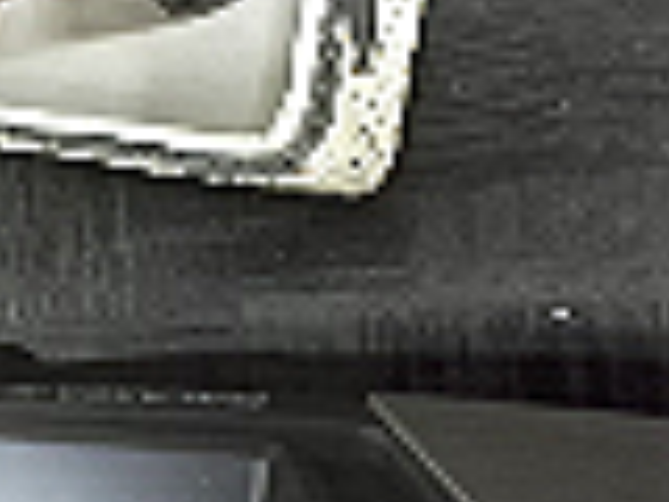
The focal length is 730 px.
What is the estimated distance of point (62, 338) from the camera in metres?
0.553

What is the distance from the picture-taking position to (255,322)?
1.681 ft

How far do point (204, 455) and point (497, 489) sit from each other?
110 mm

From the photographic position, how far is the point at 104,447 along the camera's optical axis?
30.2 centimetres

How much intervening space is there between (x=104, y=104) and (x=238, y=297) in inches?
6.79

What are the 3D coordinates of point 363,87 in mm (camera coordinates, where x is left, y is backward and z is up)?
(-14, -384, 85)

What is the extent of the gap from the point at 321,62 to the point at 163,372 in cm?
29.5

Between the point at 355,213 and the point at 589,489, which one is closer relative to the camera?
the point at 589,489

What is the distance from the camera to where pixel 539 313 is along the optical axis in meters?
0.467

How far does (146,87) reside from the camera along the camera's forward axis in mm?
508

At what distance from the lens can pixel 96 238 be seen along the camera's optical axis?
21.43 inches

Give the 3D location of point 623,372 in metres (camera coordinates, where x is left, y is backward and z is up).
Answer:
(-0.160, -0.456, -0.068)

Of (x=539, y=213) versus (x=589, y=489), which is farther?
(x=539, y=213)

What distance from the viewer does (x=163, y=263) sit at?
1.739ft

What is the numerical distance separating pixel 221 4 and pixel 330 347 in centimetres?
24.4

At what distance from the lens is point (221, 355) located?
0.519 metres

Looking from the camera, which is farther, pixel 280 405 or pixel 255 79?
pixel 255 79

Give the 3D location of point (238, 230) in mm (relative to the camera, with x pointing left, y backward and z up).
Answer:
(68, -515, 15)

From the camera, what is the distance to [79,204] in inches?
21.55

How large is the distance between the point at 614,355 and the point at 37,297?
407 mm

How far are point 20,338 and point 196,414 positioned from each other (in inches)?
12.26
